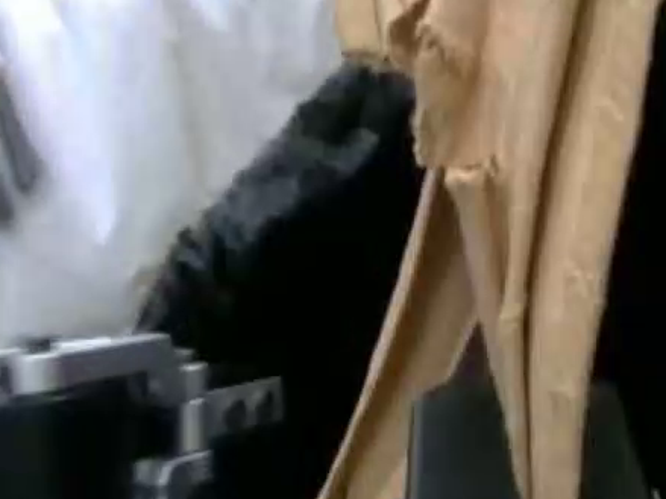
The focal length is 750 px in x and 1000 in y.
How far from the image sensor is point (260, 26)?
1.937 feet

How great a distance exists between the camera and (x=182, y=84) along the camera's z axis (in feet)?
1.880

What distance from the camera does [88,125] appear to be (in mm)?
546

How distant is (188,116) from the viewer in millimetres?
577

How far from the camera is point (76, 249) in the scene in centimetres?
54.8

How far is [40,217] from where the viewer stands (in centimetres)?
53.9

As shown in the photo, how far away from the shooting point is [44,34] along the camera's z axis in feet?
1.757
